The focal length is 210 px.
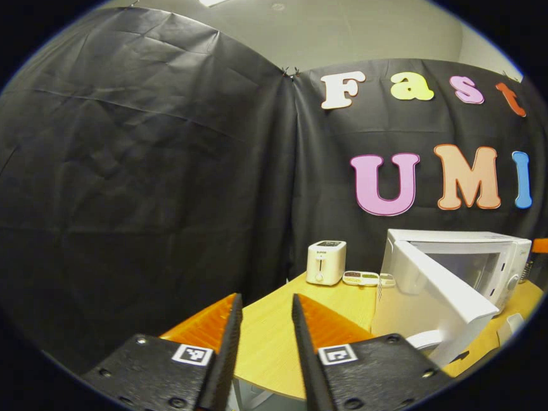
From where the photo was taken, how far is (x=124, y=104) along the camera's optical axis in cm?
35.2

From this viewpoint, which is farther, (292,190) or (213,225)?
(292,190)

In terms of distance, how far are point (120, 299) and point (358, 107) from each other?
1.250 metres

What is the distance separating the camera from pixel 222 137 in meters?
0.630

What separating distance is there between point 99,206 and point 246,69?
88.5 centimetres

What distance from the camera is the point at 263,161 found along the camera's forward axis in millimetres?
797

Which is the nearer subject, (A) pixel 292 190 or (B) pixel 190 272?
(B) pixel 190 272

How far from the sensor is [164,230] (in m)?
0.456

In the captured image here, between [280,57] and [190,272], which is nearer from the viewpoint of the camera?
[190,272]

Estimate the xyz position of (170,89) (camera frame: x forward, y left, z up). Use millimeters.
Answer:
(458, 307, 400)

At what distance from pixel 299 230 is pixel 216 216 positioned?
46.6 cm

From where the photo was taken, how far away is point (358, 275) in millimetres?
735

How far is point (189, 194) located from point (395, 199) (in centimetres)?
76.1

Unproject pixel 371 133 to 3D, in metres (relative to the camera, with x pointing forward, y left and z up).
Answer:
(0.796, -0.448, 0.373)

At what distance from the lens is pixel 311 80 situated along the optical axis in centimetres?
105.0

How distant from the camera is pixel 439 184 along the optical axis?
0.599 m

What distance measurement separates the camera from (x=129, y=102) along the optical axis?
0.363 m
